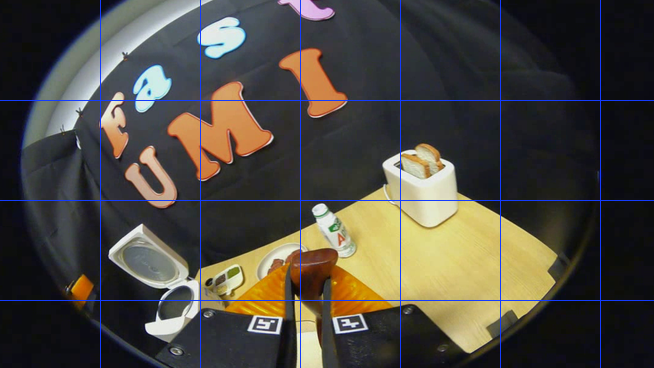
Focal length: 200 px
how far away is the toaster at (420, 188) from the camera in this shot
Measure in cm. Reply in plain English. I'd estimate 40.7 centimeters.
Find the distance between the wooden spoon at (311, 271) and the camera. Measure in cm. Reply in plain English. About 10.9 centimeters from the camera.
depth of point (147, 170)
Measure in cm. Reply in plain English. Looks like 60.7 centimeters.
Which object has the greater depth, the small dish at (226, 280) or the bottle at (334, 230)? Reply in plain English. The small dish is the farther one.
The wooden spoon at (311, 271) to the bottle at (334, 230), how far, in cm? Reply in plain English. Roughly 36.4 centimeters.
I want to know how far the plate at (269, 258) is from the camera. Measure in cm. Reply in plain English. Estimated at 63.3 centimeters.
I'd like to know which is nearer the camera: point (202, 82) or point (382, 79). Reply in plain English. Point (202, 82), I think.
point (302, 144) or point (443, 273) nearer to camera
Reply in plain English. That's point (443, 273).
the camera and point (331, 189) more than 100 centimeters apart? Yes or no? No
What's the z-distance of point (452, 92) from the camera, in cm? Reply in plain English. Depth: 64.9 centimeters.
